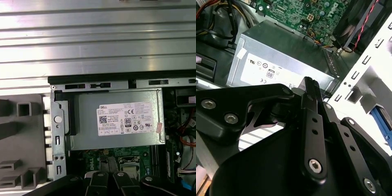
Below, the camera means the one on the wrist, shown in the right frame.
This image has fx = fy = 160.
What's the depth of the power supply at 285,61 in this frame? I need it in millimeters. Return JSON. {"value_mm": 208}
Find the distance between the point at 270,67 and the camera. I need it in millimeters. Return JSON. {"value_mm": 213}
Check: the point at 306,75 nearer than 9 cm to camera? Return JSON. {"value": false}
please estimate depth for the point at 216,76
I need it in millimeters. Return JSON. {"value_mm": 254}
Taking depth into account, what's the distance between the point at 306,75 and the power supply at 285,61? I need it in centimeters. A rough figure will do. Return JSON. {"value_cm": 3}
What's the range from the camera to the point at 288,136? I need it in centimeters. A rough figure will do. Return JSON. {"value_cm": 8}
